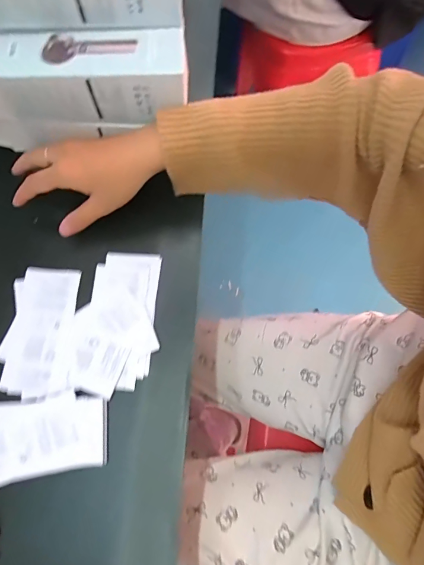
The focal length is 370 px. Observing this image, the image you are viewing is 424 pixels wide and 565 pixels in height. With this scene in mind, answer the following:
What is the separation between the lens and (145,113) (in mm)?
345

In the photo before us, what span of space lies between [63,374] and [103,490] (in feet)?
0.363

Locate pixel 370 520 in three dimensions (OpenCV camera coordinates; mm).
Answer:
(163, 246, 375)

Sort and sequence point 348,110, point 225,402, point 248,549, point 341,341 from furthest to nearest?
point 225,402 → point 341,341 → point 248,549 → point 348,110

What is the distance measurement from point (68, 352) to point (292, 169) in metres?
0.278

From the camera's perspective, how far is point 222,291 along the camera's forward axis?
114.6 cm

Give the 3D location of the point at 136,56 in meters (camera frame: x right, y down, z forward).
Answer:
(-0.063, -0.187, 0.311)

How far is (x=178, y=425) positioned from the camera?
1.201 ft

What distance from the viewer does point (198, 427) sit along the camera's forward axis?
2.237 feet

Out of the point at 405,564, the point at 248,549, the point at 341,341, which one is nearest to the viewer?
the point at 405,564

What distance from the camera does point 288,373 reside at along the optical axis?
49.8 cm

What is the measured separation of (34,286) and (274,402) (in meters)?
0.342

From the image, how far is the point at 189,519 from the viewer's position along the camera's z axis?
424 mm

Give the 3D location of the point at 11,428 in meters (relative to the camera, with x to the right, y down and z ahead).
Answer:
(-0.181, 0.132, 0.324)

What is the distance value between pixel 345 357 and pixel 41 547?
0.391 metres

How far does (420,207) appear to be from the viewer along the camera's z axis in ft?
1.057

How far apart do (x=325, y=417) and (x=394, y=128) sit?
1.153 ft

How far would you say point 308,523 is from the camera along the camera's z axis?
418 millimetres

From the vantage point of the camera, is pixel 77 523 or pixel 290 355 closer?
pixel 77 523

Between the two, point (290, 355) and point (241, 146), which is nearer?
point (241, 146)

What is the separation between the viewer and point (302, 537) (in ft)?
1.347

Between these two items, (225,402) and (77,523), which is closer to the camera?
(77,523)

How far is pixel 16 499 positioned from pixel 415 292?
42.9cm
